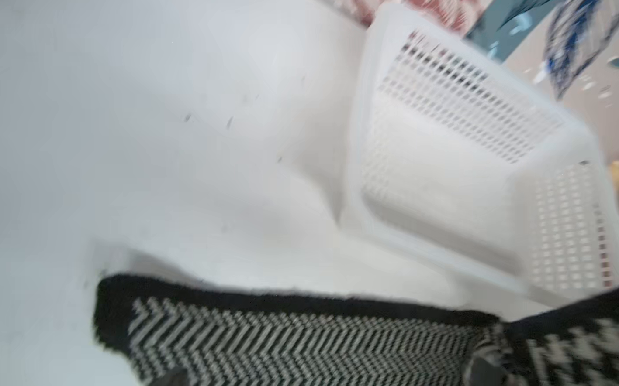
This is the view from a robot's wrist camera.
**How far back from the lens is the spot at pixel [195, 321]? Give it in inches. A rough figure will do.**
The spot at pixel [195, 321] sits about 9 inches away.

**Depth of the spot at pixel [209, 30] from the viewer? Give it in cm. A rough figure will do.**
36 centimetres, roughly.

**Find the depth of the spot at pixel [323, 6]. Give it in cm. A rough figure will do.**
The spot at pixel [323, 6] sits about 45 centimetres away.

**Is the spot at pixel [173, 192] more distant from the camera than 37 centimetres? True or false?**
False

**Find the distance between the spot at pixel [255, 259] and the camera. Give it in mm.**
The camera is 277 millimetres from the spot at pixel [255, 259].

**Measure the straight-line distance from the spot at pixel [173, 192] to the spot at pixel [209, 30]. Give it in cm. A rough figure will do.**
Approximately 20 centimetres.

